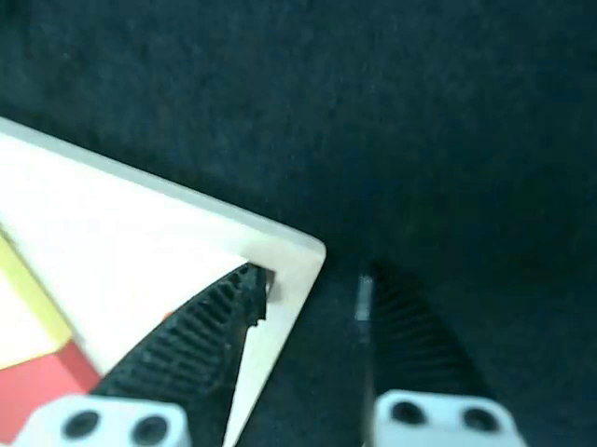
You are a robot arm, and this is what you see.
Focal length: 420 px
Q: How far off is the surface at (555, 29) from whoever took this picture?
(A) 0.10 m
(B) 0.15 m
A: (A)
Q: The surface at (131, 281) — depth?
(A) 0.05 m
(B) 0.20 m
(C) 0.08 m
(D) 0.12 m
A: (D)
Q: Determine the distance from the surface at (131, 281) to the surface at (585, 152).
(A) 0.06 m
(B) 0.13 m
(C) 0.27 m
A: (B)
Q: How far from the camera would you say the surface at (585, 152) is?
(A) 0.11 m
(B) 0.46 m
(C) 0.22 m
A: (A)
